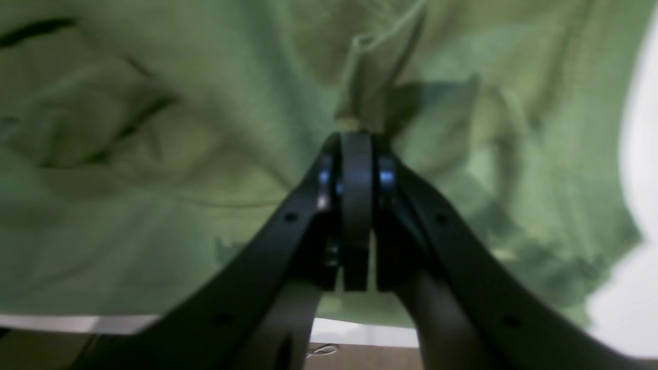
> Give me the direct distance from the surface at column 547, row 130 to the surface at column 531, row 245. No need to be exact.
About 2 inches
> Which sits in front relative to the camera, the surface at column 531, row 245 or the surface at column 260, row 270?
The surface at column 260, row 270
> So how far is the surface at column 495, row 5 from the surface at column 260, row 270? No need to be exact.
About 5 inches
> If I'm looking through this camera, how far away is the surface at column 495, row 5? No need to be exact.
About 5 inches
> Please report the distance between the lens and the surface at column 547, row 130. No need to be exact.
About 5 inches
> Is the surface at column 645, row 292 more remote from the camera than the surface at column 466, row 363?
Yep
